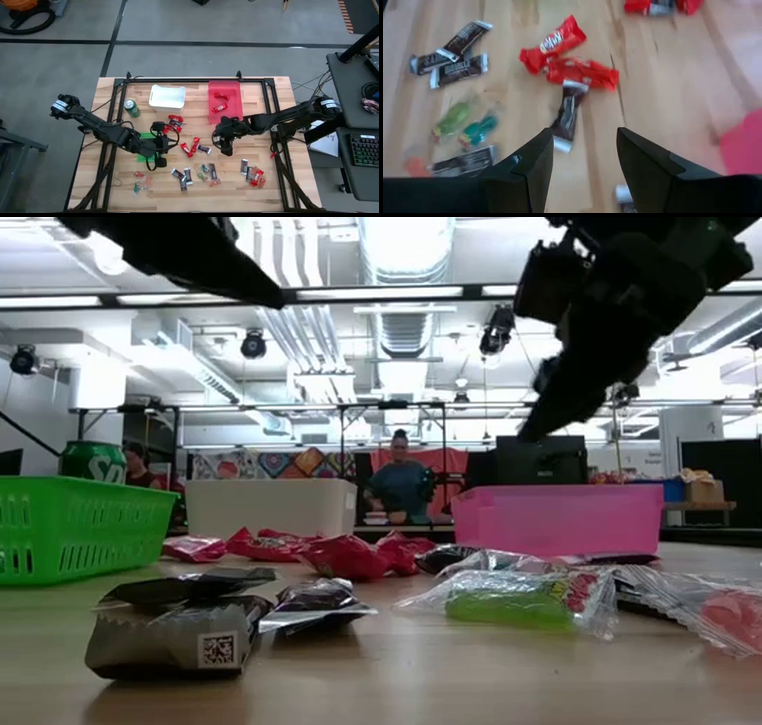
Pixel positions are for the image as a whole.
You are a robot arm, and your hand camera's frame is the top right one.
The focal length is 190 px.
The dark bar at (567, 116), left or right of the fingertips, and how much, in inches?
Roughly 0.6 in left.
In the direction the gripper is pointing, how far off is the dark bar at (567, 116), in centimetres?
Approximately 9.1 cm.
